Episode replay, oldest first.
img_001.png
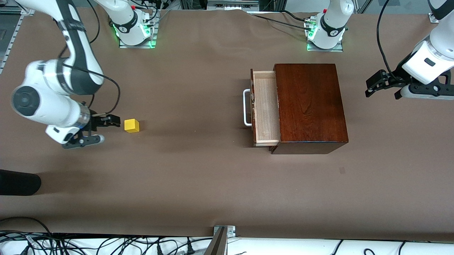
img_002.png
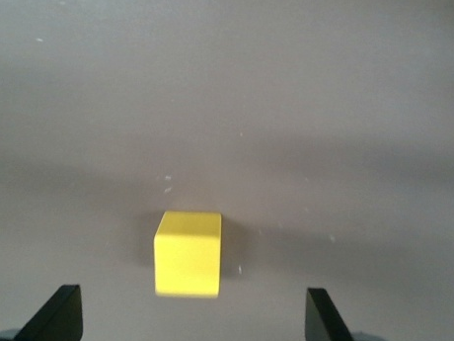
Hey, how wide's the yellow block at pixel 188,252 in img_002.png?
5.0 cm.

